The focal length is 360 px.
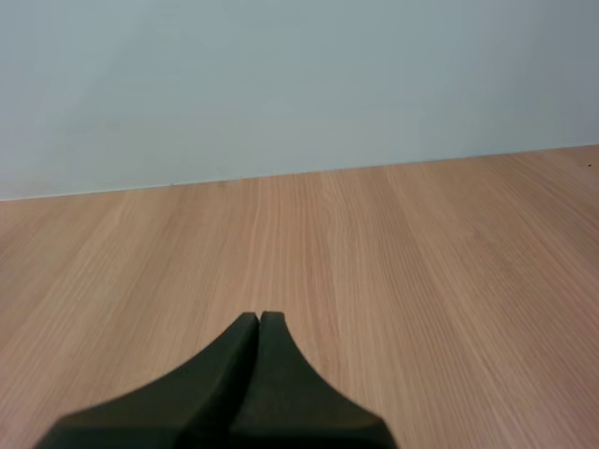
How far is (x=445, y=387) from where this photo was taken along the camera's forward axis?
0.225 metres

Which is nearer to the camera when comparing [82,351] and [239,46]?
[82,351]

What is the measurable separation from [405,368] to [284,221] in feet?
0.672

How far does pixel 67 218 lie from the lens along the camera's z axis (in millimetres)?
445

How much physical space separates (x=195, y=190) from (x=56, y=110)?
0.603 feet

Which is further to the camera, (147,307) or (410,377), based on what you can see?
(147,307)

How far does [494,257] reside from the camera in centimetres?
31.7

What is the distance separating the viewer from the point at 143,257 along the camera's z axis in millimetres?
364

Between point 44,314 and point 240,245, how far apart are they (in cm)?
17.9

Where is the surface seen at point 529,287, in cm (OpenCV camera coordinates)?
(18.0, 4.7, 28.5)

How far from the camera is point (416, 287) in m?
0.297

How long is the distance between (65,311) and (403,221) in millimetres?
327

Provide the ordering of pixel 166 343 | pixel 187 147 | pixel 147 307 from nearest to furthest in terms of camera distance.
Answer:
1. pixel 166 343
2. pixel 147 307
3. pixel 187 147

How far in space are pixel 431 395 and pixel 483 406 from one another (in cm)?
2.9

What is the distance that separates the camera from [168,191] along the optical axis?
1.570ft

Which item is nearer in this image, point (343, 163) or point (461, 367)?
point (461, 367)

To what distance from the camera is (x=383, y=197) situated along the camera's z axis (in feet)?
1.359

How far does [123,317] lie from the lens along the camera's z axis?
30.0cm

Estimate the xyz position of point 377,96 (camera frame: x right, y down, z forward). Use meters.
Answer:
(0.090, -0.157, 0.431)

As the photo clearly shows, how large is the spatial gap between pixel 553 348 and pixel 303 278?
18.8 centimetres

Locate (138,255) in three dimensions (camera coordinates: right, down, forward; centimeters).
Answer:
(-16.6, 2.8, 36.8)

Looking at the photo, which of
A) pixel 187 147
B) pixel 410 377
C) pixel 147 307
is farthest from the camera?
pixel 187 147

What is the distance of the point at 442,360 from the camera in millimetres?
241
